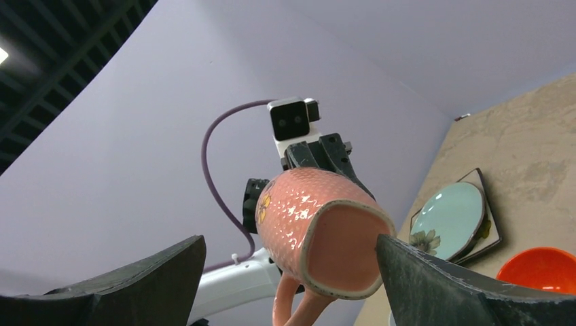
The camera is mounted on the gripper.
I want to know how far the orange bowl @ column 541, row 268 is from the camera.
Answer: around 368 millimeters
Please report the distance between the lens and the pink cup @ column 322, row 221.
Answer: around 141 millimeters
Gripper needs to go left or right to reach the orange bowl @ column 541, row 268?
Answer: right
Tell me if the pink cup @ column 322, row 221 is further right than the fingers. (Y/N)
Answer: Y
